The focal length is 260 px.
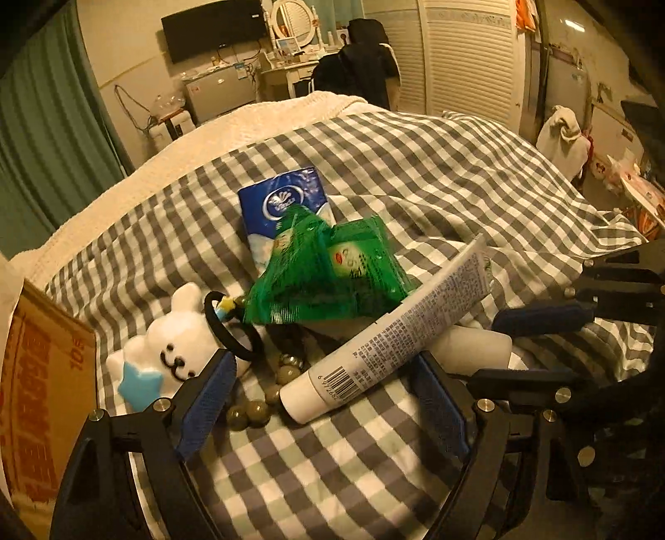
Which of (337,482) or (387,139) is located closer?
(337,482)

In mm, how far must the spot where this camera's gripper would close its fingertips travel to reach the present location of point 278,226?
72

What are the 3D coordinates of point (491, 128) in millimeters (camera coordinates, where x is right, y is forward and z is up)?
(176, 186, 162)

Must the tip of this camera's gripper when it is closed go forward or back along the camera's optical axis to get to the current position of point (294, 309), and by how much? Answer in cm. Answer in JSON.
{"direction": "back", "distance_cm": 2.1}

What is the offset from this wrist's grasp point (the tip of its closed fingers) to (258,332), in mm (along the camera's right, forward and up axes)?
(-35, 6, 8)

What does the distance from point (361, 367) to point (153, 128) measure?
1.619 m

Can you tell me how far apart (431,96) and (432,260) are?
224.6cm

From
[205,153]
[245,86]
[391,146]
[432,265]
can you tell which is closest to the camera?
[432,265]

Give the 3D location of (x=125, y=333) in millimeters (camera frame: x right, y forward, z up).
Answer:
(-143, 143, -35)

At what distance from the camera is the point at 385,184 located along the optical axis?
7.21 inches

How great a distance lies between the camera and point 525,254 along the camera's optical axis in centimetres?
12.6

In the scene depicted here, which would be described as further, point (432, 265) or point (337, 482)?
point (432, 265)

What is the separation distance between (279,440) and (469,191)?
0.682 feet

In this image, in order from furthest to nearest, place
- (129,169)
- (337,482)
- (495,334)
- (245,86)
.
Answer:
(129,169)
(245,86)
(495,334)
(337,482)

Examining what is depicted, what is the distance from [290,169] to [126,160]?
1.939 m

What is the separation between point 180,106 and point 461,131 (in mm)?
1591

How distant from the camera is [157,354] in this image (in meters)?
0.094

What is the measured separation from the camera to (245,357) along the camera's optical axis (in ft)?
0.375

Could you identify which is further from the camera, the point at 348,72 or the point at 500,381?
the point at 348,72

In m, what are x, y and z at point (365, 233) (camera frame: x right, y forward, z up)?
(0.019, 0.111, 0.022)

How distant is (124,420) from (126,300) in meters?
0.122

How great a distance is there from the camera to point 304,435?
0.098m

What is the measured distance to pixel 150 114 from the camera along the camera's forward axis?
116.1 centimetres

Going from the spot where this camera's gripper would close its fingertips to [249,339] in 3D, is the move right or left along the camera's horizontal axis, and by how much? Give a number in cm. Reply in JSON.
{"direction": "left", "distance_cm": 3.8}

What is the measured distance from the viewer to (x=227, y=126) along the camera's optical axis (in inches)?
12.78

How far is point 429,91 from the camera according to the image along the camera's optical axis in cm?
152.3

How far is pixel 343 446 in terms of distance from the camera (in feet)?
0.299
